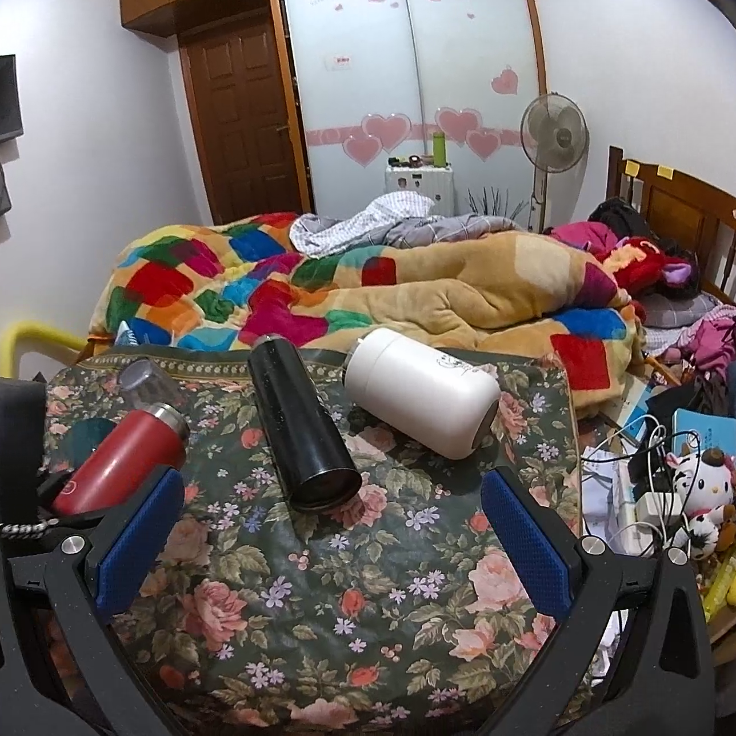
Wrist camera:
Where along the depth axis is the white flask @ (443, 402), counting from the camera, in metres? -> 0.266 metres
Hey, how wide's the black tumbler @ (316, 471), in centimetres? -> 5.6 centimetres
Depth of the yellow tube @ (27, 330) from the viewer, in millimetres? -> 987 millimetres
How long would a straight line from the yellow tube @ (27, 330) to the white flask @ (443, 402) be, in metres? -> 1.458 metres
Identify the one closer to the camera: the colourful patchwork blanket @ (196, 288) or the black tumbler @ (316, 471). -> the black tumbler
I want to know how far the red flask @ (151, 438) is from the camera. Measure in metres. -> 0.211 metres
